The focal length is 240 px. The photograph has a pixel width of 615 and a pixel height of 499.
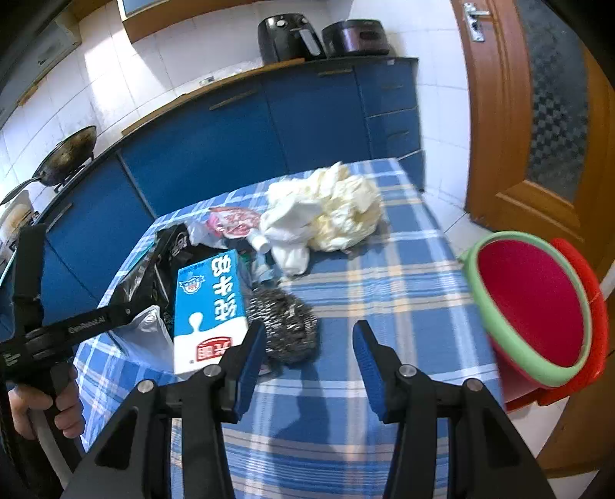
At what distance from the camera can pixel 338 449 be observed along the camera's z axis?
0.118 meters

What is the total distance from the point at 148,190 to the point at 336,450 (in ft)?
2.404

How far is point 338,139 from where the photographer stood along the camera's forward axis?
79.0cm

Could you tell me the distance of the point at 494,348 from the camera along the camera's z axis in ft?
0.558

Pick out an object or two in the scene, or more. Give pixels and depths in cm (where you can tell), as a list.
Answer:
- carton (208,303): 17.0 cm
- steel scourer (285,323): 15.2 cm
- wooden door (538,115)

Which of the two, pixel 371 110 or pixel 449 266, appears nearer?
pixel 449 266

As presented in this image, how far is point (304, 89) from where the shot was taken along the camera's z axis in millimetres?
616

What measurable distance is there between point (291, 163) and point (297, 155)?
36 millimetres

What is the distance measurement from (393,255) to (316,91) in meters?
0.721

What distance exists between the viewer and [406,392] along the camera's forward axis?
68 millimetres

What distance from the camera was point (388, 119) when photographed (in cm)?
84.4

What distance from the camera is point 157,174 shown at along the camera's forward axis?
541mm

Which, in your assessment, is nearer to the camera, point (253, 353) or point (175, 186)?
point (253, 353)

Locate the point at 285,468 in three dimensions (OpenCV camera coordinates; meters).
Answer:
(-0.015, 0.136, 0.114)

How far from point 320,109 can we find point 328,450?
0.873 metres

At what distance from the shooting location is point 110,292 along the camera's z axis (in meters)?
0.321

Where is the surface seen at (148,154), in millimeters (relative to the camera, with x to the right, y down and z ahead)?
(-445, -313, 496)

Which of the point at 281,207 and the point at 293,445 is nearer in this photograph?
the point at 293,445
